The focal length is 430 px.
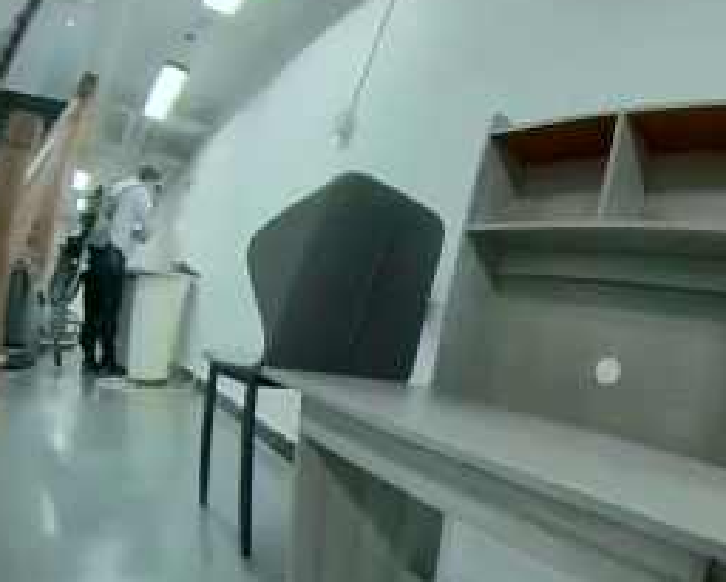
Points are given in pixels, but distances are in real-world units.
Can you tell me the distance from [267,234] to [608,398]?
0.70 m

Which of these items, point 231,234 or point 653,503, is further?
point 231,234

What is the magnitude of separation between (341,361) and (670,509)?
0.76 m

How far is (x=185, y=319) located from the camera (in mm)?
3722

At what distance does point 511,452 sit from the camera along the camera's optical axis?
0.34 meters

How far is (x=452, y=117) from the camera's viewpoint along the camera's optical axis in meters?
1.29

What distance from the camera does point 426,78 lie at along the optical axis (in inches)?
58.10

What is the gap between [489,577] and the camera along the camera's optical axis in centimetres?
75.2

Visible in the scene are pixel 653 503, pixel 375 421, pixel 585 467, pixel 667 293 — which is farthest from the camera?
pixel 667 293

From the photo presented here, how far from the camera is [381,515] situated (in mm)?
752

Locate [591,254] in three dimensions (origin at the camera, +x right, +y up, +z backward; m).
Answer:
(0.402, 0.090, -0.740)

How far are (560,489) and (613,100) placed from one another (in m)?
0.89

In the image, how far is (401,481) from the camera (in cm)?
45.8

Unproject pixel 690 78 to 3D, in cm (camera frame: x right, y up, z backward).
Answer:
(56.2, 47.2, -69.4)

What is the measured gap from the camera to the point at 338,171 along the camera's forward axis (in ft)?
5.97

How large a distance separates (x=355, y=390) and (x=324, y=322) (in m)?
0.27

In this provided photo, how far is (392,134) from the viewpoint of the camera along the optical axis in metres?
1.55

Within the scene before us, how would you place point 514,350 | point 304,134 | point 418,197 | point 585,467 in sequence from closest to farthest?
point 585,467 < point 514,350 < point 418,197 < point 304,134

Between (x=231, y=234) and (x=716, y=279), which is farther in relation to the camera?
(x=231, y=234)

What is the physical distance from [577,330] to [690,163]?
1.229 feet

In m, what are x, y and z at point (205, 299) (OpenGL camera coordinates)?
(-1.073, -0.024, -3.211)

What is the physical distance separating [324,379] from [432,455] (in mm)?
348

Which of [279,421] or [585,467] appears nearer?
[585,467]
